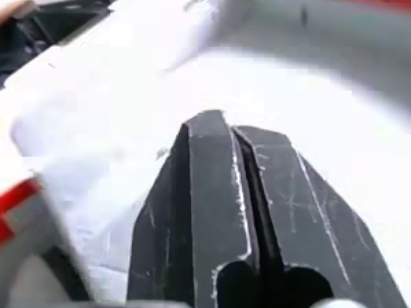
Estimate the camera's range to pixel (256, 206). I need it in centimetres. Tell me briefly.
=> About 7.3 cm from the camera.
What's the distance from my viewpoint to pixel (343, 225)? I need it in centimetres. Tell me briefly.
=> Maybe 7.0 cm.
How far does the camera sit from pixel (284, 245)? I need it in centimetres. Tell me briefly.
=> It's roughly 6.6 cm from the lens.
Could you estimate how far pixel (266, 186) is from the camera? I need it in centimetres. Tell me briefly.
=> I'd say 7.4 cm.
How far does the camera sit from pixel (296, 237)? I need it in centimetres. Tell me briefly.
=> I'd say 6.7 cm.
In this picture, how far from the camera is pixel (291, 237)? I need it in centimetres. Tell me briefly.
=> Estimated at 6.7 cm.
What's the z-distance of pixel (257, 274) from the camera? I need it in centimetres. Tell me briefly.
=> It's about 6.6 cm away.
